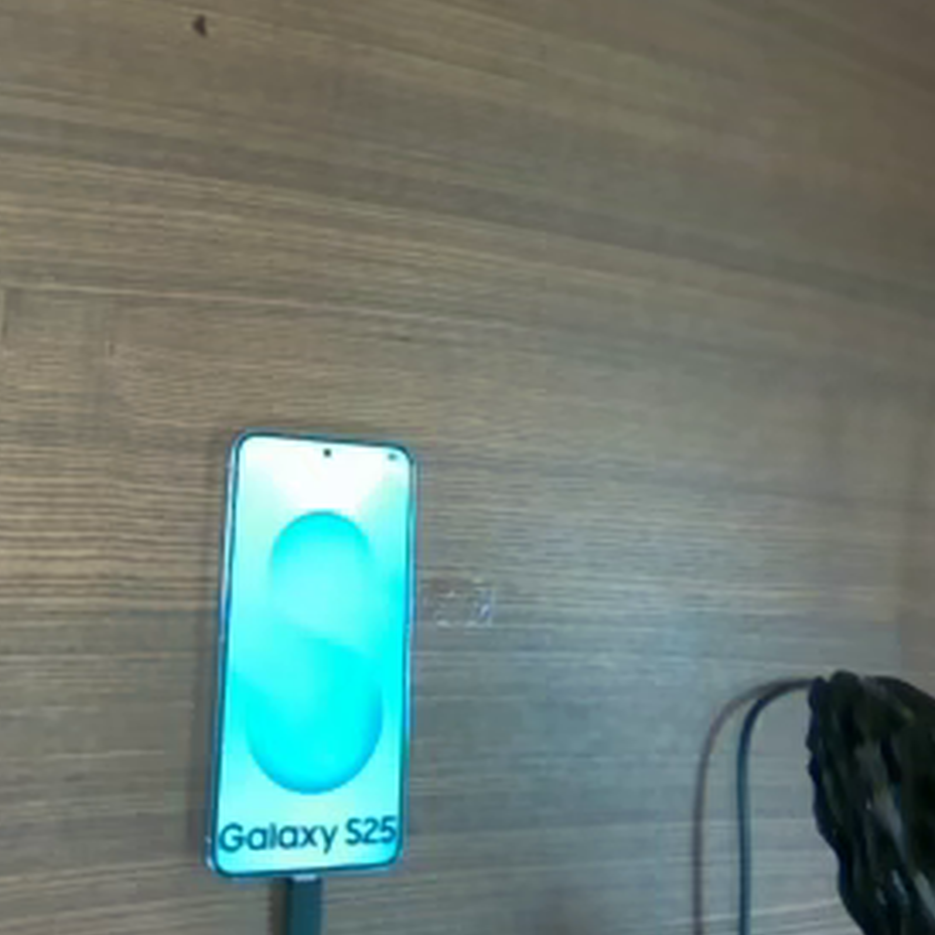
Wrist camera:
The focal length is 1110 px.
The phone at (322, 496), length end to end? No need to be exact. 6 in
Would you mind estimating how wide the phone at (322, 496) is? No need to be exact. 3 in
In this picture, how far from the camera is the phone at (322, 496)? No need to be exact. 15 in
